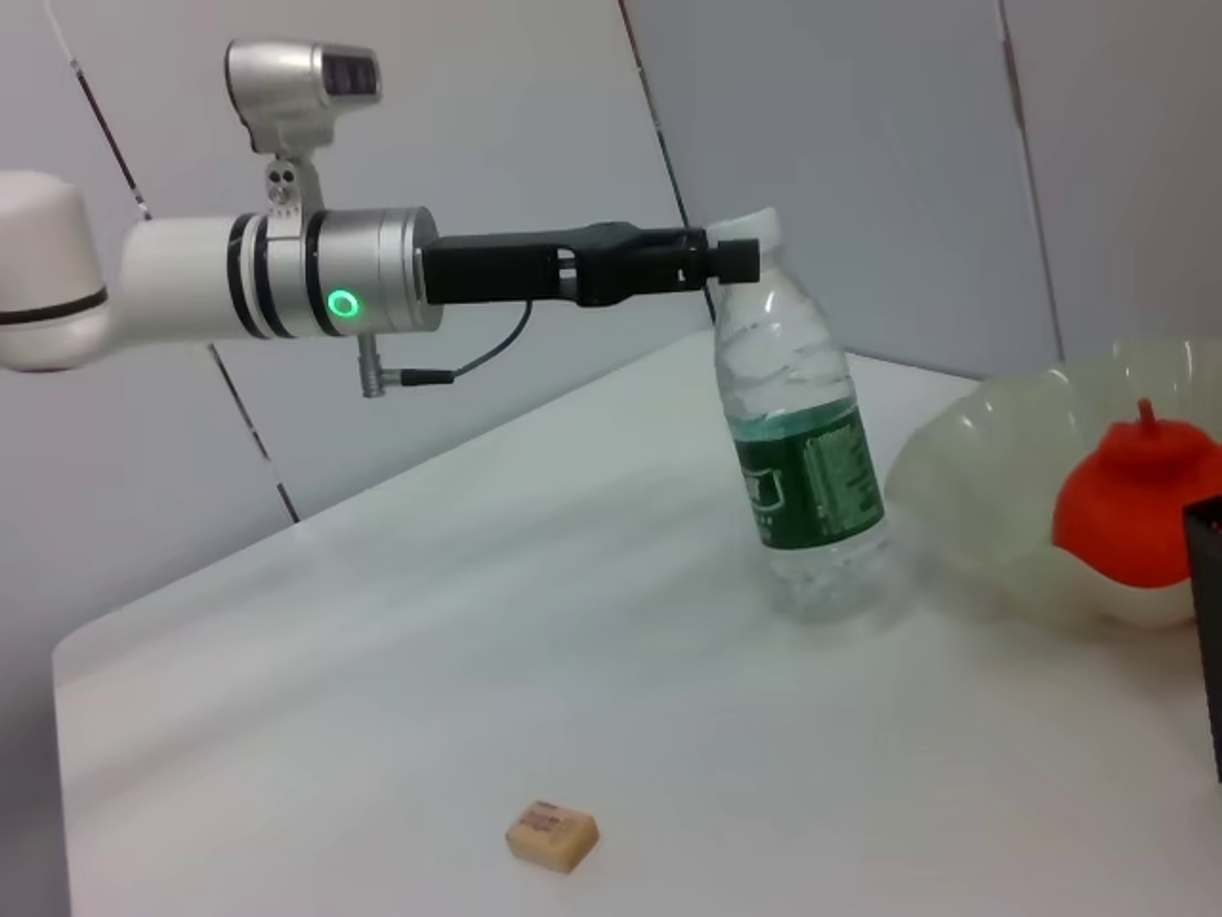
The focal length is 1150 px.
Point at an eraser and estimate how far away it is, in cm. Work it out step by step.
Location: (552, 837)
Edge pixels: (513, 825), (593, 849)
Span in pixels = √((593 − 513)² + (849 − 825)²) = 84 px
True span ≈ 3.6 cm
Distance = focal length × true span / span in pixels = 1150 × 3.6 / 84 = 49.3 cm
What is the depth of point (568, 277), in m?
0.497
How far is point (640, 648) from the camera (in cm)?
59.6
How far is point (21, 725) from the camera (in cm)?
86.9
